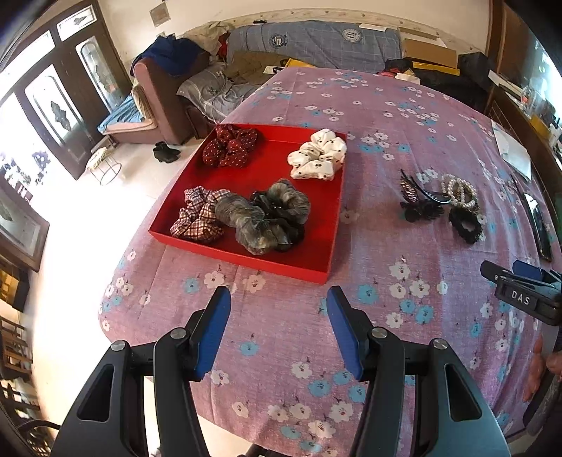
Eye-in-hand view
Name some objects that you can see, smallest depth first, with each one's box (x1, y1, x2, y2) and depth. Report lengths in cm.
red tray: [149, 124, 343, 284]; 24.4 cm
white scrunchie: [287, 129, 347, 180]; 29.6 cm
dark red scrunchie: [202, 124, 258, 167]; 31.8 cm
brown sofa: [111, 51, 210, 145]; 148.7 cm
black shoe: [153, 148, 178, 163]; 158.7 cm

